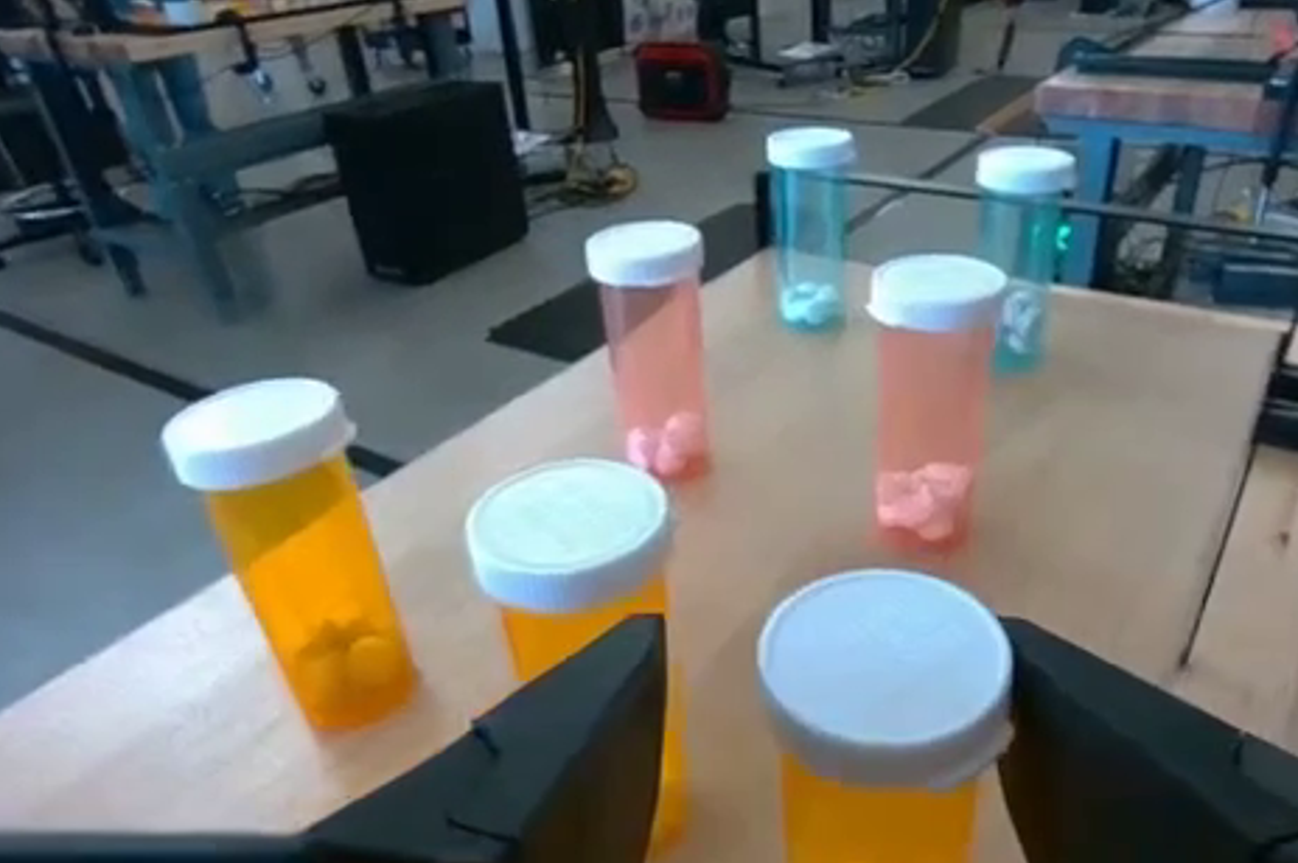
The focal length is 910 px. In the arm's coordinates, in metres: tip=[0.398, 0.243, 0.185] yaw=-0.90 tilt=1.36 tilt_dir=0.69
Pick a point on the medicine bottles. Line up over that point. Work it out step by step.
Medicine bottles: at (892, 791)
Where the gripper would land: (843, 661)
Offset right in the image ≈ 0.003 m
Offset up in the image ≈ -0.022 m
Image right, in the arm's axes = (cos(yaw), sin(yaw)) = (cos(-0.90), sin(-0.90)) = (0.622, -0.783)
Image up, in the arm's axes = (-sin(yaw), cos(yaw)) = (0.783, 0.622)
Move = offset right × image right + offset up × image up = 0.003 × (0.622, -0.783) + (-0.022) × (0.783, 0.622) = (-0.015, -0.016) m
Target = tip + move = (0.398, 0.243) + (-0.015, -0.016) = (0.383, 0.227) m
Distance to move = √((-0.015)² + (-0.016)²) = 0.022 m
Lined up to begin with (within 0.02 m)? 0.022 ≥ 0.02, so no
